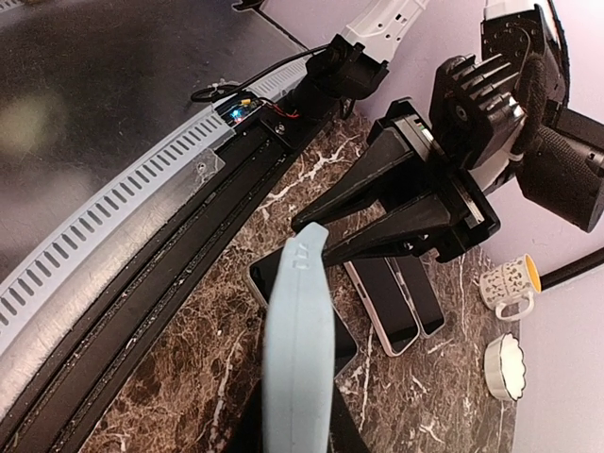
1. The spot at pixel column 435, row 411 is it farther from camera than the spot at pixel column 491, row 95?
yes
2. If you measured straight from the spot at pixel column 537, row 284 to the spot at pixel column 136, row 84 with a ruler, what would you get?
roughly 0.785 metres
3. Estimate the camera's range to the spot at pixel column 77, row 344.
roughly 0.202 metres
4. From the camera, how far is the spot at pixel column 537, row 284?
roughly 0.536 metres
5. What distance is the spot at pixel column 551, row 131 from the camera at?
roughly 0.158 metres
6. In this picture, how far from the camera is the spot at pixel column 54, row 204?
roughly 0.230 metres
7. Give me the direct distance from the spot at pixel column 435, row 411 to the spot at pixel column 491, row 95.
roughly 0.443 metres
